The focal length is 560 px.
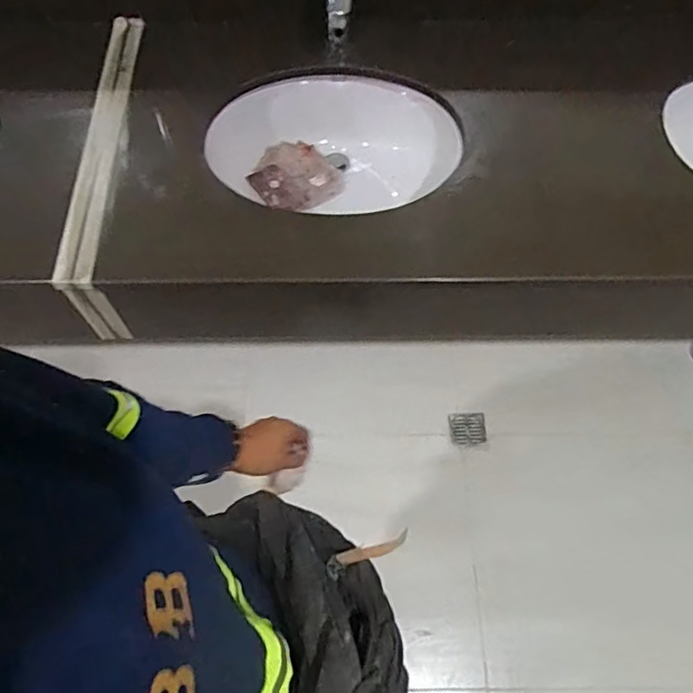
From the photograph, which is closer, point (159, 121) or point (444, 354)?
point (159, 121)

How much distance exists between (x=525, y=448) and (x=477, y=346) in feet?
1.06

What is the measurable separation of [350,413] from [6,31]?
1187 millimetres

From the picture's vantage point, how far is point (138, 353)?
63.53 inches

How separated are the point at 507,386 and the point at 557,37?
0.89 meters

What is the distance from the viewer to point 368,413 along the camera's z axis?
161.1 cm

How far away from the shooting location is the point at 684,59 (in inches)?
48.85

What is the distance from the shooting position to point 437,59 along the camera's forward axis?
3.915 feet

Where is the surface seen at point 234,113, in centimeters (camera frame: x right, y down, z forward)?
(-21.6, -44.7, 106.2)

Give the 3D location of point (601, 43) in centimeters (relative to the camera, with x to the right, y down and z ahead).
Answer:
(54.6, -65.0, 120.1)

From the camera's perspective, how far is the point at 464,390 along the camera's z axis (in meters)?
1.63

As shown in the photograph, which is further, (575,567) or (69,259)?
(575,567)

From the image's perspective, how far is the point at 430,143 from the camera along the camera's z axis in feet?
3.52

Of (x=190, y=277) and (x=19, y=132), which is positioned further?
(x=19, y=132)

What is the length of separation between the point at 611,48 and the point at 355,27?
571mm

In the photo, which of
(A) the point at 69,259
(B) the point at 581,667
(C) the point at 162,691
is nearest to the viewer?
(C) the point at 162,691

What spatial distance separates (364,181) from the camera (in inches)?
44.97

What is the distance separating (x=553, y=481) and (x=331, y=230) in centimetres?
102.9

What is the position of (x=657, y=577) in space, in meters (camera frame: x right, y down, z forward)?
(0.773, 0.574, 1.416)

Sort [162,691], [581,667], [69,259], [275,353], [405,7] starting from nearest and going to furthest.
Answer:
1. [162,691]
2. [69,259]
3. [405,7]
4. [581,667]
5. [275,353]

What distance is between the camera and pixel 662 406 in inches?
62.63

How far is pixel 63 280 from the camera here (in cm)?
81.5

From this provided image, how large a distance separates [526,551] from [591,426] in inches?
15.28
